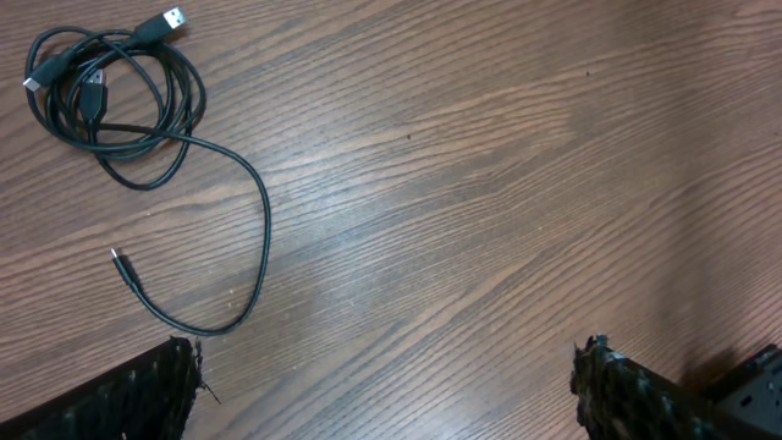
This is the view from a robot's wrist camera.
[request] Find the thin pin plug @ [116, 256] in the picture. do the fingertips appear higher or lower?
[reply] lower
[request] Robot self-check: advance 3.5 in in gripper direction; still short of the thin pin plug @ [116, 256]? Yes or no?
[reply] yes
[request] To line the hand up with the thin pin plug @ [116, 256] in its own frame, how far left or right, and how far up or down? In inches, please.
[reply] left: 8.2, down: 3.3
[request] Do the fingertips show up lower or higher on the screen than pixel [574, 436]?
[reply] higher
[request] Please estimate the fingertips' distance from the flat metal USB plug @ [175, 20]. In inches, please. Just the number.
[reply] 13.0
